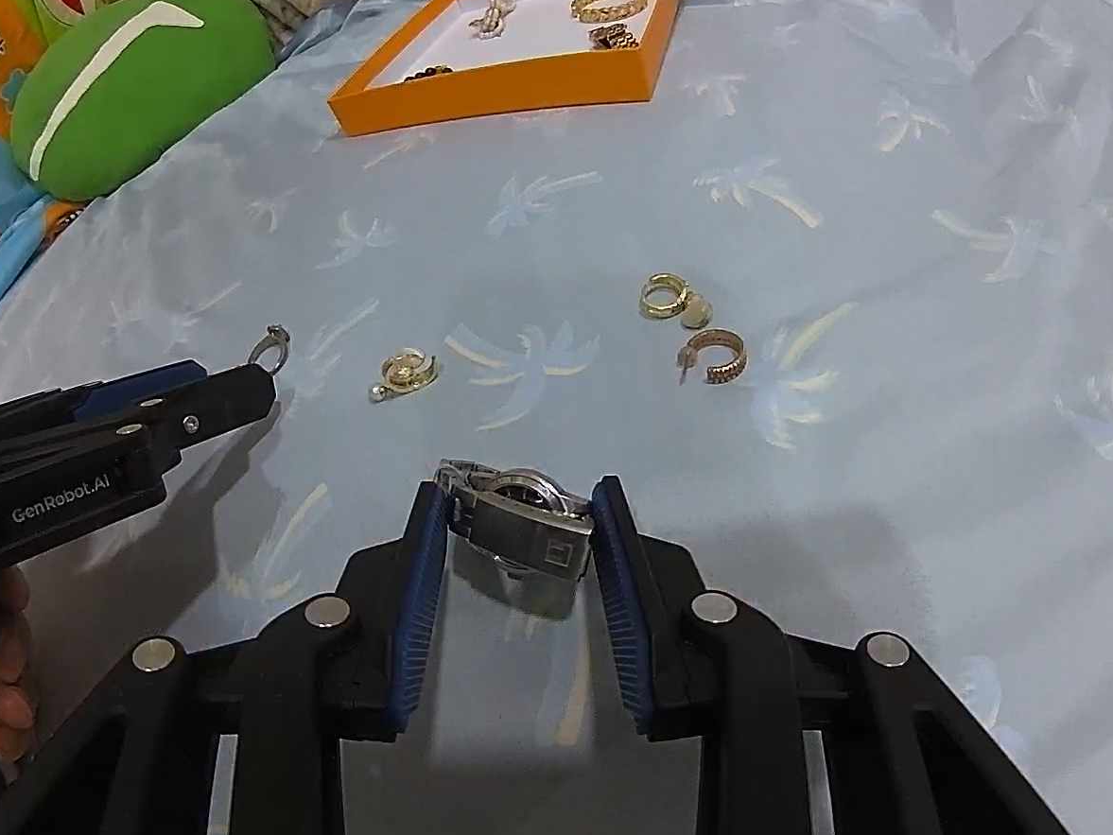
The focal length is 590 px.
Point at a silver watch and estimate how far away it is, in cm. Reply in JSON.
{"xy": [521, 525], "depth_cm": 10.9}
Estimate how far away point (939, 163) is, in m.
0.182
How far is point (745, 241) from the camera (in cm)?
18.5
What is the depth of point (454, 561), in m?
0.138
